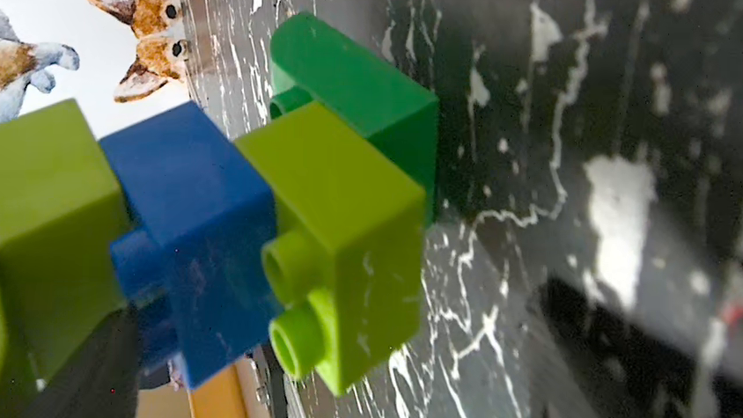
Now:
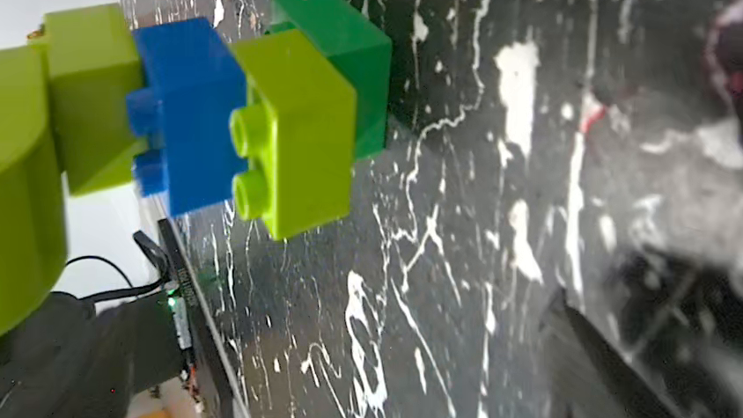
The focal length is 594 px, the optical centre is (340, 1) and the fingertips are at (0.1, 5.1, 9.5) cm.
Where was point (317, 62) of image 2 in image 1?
[357, 149]
